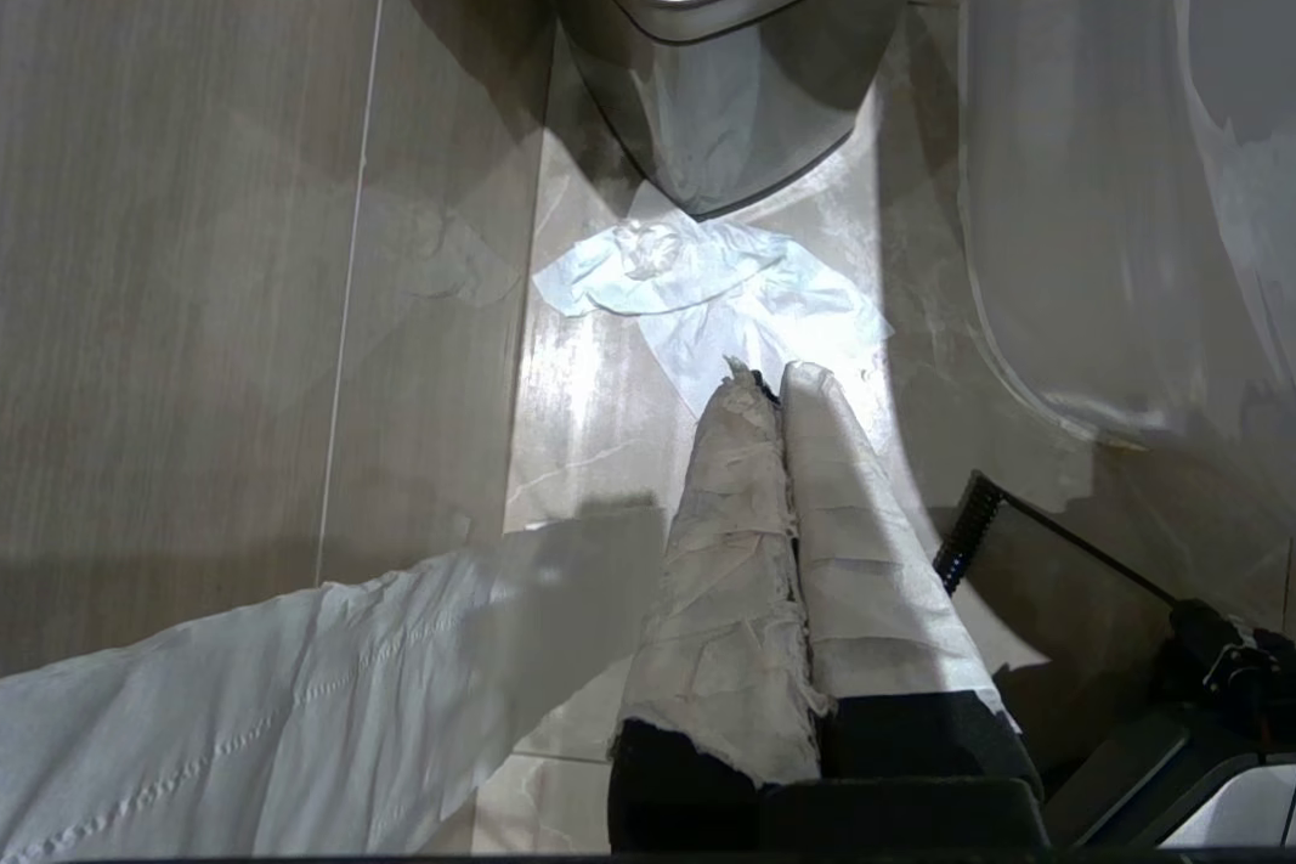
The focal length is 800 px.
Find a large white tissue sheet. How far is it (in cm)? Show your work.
Position in the image: (728, 291)
Endpoints: (664, 370), (768, 231)
Apparent span = sqrt((768 - 664)^2 + (370 - 231)^2) = 174 px
True span: about 13.6 cm
Depth = focal length * true span / apparent span = 800 * 13.6 / 174 = 62.5 cm
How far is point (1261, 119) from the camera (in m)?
0.236
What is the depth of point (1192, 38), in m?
0.284
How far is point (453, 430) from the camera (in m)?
0.504
